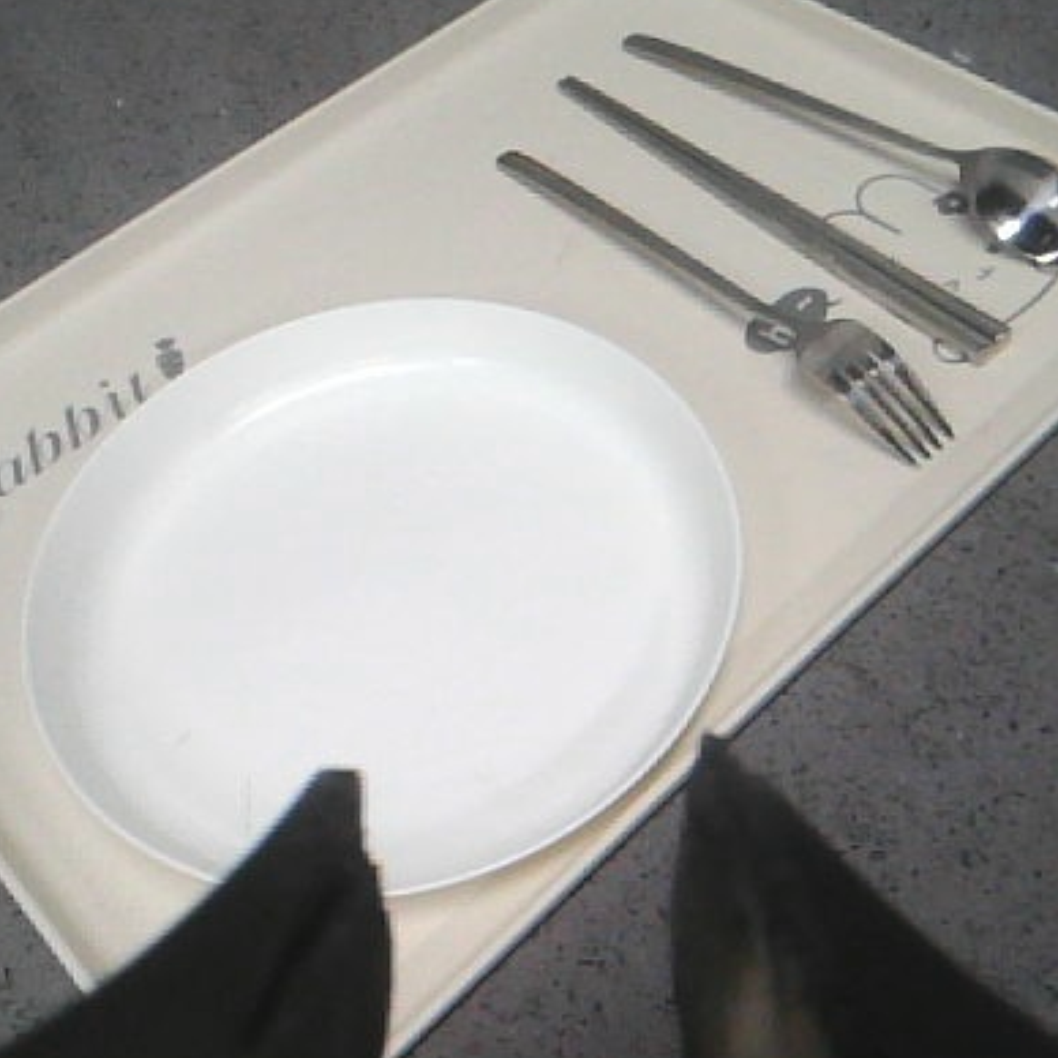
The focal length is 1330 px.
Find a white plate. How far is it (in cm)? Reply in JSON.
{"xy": [415, 543], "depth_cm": 36.6}
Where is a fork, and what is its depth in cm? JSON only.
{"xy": [846, 358], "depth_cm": 37.2}
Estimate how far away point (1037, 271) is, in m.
0.403
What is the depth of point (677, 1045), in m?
0.285
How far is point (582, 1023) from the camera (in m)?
0.291
